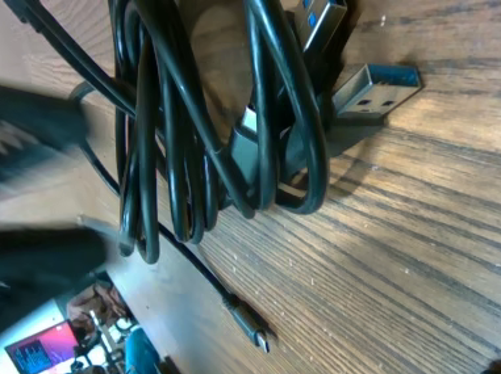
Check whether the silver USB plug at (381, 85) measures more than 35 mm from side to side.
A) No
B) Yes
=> A
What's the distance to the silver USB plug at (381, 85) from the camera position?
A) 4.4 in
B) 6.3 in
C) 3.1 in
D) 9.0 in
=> C
